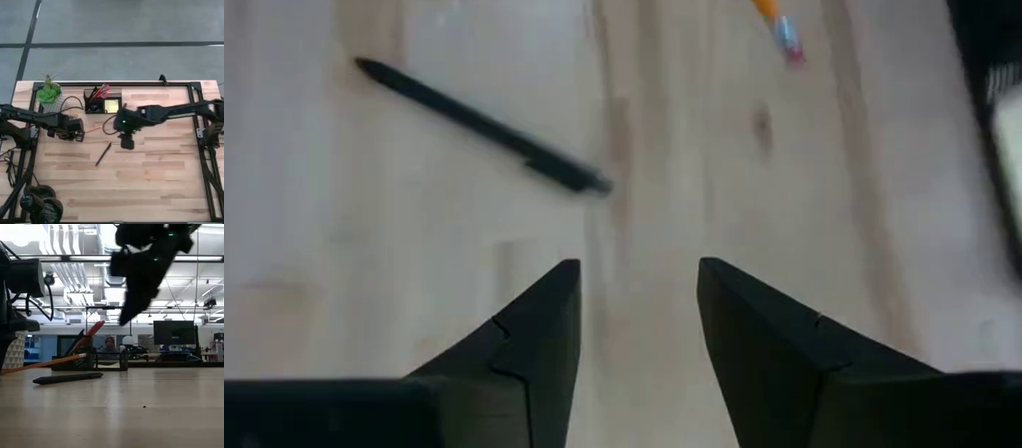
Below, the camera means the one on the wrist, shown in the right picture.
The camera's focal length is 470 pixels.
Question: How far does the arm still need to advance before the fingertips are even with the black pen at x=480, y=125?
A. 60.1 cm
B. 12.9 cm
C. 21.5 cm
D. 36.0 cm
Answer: B

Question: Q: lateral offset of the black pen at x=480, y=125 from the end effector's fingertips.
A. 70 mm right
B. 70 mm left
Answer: B

